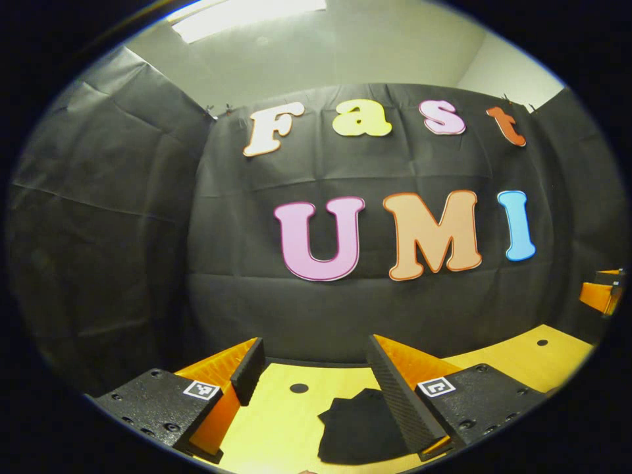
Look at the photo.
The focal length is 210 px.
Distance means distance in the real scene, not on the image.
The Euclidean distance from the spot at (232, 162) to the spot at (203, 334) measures eight hundred forty-nine millimetres.
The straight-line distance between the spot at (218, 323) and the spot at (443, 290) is eight hundred ten millimetres.
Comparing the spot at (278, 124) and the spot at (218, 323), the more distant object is the spot at (278, 124).
